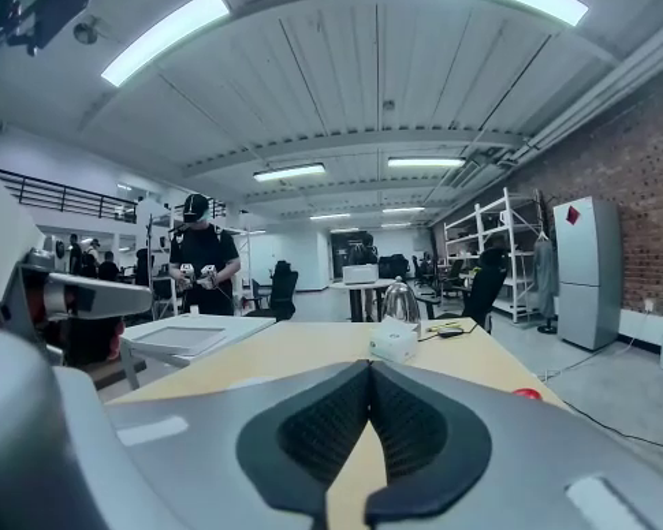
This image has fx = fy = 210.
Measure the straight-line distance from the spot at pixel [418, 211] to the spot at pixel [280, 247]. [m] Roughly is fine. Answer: 3.7 m
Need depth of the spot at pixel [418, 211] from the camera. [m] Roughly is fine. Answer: 4.6 m
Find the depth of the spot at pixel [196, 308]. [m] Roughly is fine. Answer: 1.3 m
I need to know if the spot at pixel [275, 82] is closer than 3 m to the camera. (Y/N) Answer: Y
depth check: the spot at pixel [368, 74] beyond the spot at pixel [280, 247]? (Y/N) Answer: N
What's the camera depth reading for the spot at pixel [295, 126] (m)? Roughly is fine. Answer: 2.4 m
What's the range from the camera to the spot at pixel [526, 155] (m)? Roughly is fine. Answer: 1.9 m
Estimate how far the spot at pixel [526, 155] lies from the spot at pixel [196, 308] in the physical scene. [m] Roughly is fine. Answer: 4.2 m
